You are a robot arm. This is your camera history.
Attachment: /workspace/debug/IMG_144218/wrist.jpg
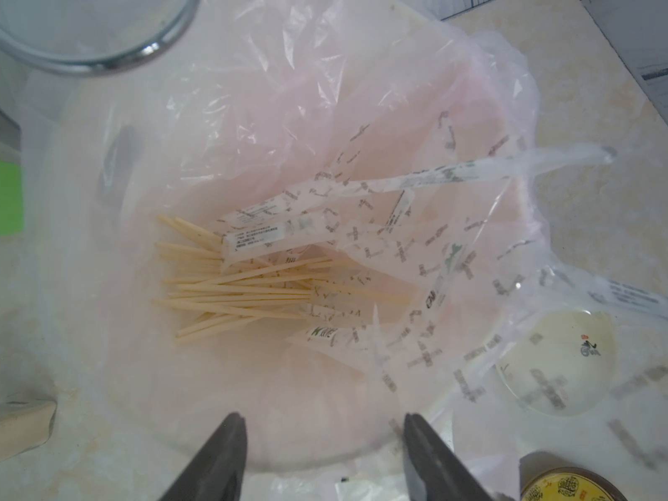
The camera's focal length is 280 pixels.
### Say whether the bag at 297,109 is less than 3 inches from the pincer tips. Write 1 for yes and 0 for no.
0

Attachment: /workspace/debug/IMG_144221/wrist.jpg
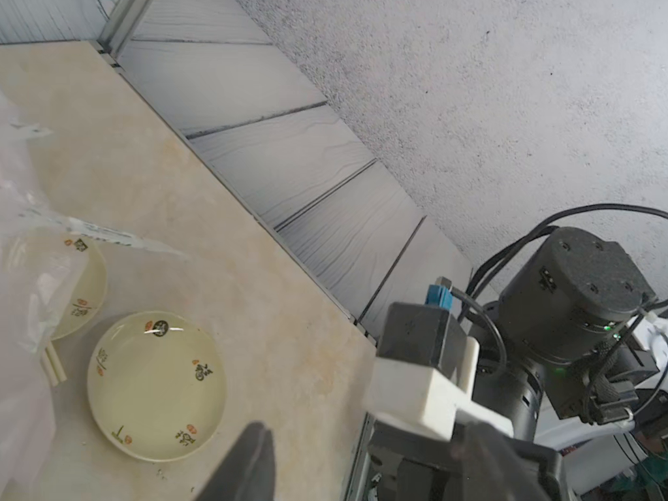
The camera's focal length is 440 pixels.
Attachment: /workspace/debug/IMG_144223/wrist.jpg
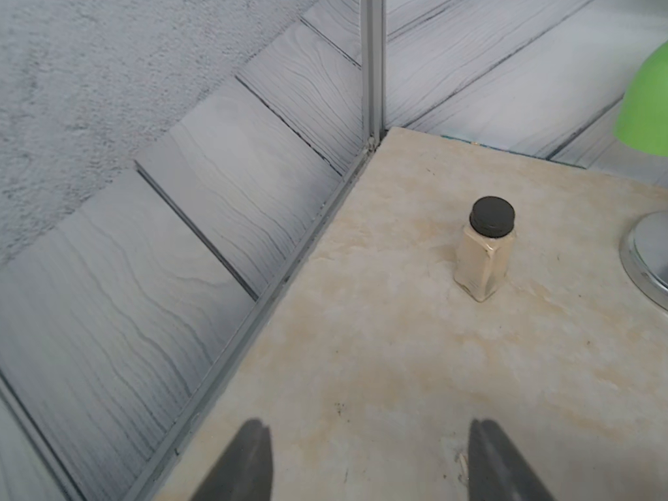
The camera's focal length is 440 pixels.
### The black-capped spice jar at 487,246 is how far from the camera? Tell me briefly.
Approximately 16.5 inches.

